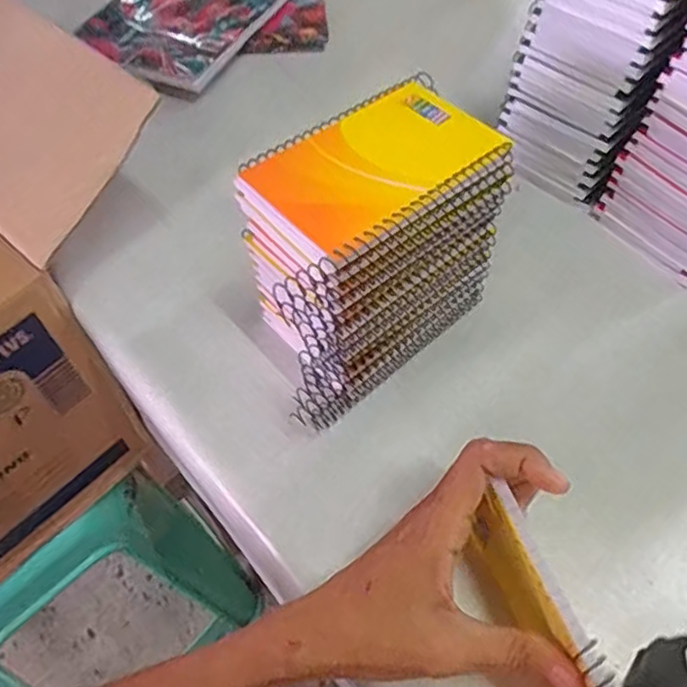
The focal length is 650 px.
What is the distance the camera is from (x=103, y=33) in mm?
583

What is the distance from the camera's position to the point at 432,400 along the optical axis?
1.366 feet

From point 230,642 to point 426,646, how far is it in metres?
0.096

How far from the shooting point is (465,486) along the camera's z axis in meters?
0.304

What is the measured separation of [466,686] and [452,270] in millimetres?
224

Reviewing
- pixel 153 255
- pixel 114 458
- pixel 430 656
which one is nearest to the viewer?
pixel 430 656

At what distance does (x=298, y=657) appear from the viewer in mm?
300

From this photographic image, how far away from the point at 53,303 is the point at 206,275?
10.6 centimetres

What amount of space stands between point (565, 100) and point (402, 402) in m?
0.251

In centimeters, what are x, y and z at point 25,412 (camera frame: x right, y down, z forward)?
(-23.7, 5.1, 47.9)

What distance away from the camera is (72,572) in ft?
2.100

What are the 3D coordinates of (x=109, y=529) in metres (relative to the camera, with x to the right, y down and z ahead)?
(-0.232, 0.185, 0.645)

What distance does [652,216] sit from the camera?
465 mm

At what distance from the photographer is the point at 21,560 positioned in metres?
0.588

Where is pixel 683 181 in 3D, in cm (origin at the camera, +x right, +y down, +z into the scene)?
(22.6, -10.9, 43.3)

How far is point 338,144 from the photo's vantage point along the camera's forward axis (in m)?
0.358

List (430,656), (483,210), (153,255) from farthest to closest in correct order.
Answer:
(153,255) > (483,210) > (430,656)

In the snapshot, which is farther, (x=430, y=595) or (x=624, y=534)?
(x=624, y=534)

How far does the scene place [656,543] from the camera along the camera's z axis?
14.65 inches

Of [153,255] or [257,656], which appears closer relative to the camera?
[257,656]

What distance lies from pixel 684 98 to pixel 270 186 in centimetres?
26.9

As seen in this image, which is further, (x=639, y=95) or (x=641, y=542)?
(x=639, y=95)

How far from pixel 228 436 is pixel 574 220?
1.010 ft
